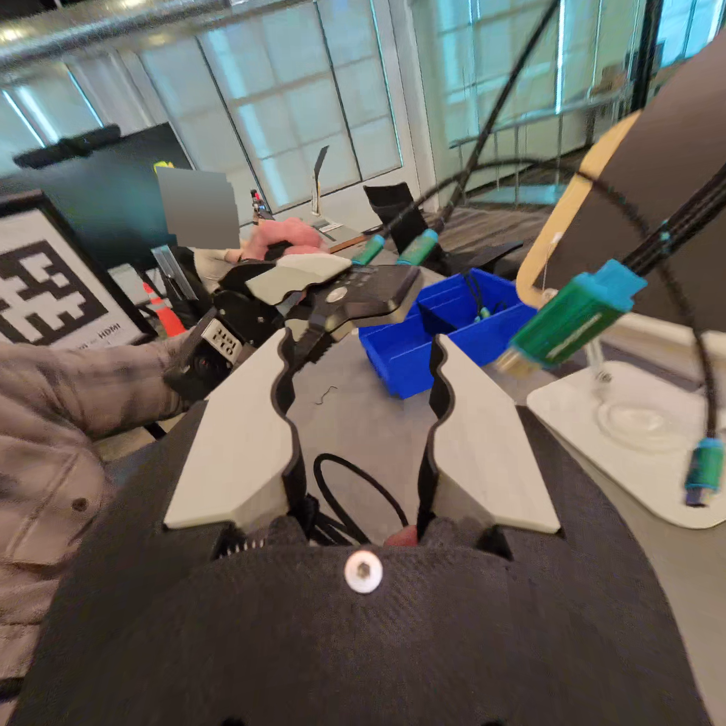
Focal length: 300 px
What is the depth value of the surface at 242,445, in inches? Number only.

3.0

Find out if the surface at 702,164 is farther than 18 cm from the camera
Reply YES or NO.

YES

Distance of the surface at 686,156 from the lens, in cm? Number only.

29.6

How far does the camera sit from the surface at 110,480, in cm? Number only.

34.7

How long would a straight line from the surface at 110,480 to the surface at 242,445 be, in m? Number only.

0.390

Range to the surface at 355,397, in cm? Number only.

59.8

